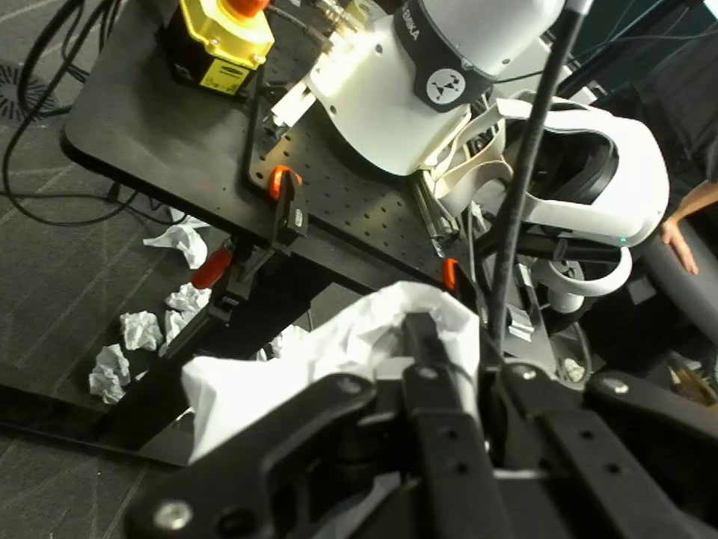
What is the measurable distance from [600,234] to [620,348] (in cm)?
185.3

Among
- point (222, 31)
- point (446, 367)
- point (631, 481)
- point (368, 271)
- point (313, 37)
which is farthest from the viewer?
point (313, 37)

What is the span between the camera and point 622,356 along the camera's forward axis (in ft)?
7.33

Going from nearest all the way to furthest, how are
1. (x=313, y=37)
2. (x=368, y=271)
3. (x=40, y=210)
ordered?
(x=368, y=271) → (x=313, y=37) → (x=40, y=210)

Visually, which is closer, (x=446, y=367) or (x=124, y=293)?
(x=446, y=367)

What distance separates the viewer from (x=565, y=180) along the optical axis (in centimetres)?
65.2

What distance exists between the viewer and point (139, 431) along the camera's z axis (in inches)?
39.00

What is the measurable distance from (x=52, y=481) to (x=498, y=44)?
39.11 inches

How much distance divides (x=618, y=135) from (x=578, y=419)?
1.826 feet

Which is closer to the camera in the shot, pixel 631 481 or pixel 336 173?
pixel 631 481

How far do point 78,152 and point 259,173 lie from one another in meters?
0.15

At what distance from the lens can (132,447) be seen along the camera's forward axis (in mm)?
1032

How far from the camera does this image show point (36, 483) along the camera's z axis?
93.8cm

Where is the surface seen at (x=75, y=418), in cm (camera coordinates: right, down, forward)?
(-52.5, 27.5, 99.9)

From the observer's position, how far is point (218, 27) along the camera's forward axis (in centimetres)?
47.5

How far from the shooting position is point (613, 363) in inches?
89.28

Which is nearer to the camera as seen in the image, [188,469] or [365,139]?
[188,469]

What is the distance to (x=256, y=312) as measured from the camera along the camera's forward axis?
0.68m

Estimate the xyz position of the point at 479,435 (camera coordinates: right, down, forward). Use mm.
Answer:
(22, 30, 99)

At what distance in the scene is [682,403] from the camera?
0.381 feet

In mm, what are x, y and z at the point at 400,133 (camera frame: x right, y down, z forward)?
(42, -139, 562)

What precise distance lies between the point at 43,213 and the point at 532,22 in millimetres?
1111

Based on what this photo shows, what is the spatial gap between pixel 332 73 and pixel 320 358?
46.3 centimetres
